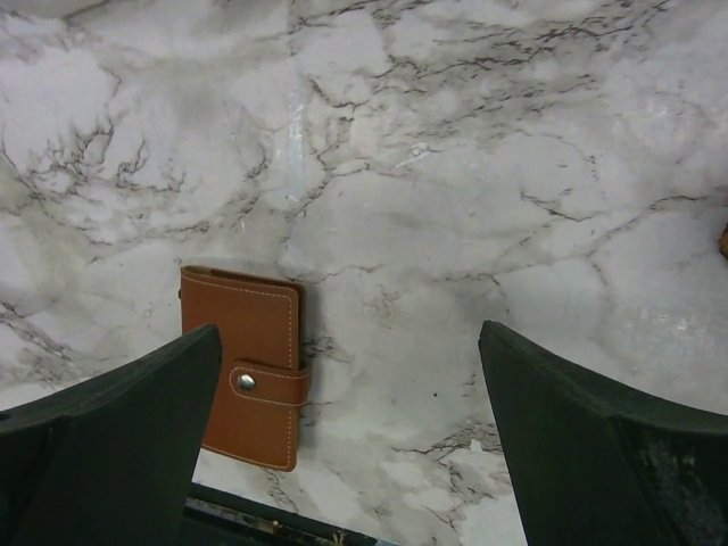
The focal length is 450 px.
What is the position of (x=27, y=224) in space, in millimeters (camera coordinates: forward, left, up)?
(295, 227, 34)

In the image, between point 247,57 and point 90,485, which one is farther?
point 247,57

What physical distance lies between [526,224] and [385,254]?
66 mm

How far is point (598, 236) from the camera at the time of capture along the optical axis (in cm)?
18.4

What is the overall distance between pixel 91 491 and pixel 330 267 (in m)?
0.16

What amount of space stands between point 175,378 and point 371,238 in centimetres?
12.6

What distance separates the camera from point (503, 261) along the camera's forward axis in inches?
7.85

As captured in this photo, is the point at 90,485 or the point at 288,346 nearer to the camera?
the point at 90,485

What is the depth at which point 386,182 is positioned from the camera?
209 millimetres

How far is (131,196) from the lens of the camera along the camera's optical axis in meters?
0.26

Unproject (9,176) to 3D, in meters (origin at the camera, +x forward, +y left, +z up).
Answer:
(0.291, 0.236, 0.065)

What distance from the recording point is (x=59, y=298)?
0.30 m

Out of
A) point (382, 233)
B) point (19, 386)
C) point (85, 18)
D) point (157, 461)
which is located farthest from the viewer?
point (19, 386)

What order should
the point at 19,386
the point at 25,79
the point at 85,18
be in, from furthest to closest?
the point at 19,386 > the point at 25,79 > the point at 85,18

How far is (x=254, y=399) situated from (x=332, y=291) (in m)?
0.07

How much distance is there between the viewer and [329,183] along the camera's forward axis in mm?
219

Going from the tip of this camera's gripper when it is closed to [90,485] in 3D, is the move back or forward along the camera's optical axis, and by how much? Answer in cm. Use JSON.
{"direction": "back", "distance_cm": 7.3}

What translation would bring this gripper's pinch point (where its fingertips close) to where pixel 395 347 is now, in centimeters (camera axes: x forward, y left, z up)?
(7.6, -2.0, -1.7)

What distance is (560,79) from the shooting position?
6.98 inches

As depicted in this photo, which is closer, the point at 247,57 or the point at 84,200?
the point at 247,57

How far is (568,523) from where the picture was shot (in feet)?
0.27

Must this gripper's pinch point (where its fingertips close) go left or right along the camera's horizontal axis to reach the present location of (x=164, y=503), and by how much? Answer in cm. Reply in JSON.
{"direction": "left", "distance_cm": 4.1}

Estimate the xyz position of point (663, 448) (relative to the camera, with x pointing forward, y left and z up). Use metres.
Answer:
(0.056, -0.038, -0.022)

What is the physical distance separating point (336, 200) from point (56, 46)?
195 millimetres

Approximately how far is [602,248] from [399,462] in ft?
0.48

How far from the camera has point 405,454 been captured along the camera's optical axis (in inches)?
9.29

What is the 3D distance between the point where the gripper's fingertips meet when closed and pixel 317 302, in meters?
0.09
